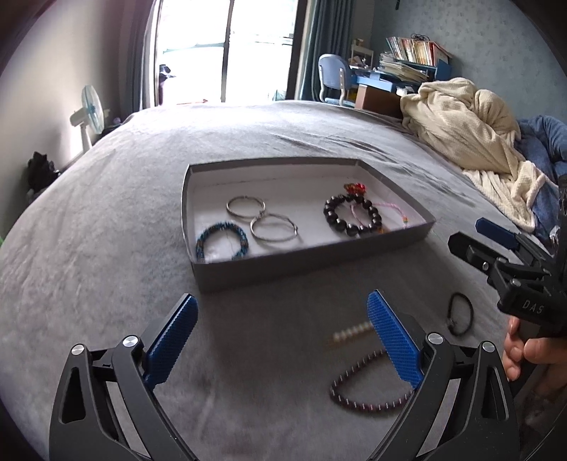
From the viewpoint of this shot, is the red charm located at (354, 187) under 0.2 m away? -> No
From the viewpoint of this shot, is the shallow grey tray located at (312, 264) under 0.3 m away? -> Yes
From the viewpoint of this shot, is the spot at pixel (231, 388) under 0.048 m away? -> No
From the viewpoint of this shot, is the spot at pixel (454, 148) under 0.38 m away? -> No
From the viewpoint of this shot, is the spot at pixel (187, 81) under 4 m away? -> Yes
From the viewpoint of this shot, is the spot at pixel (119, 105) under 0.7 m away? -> No
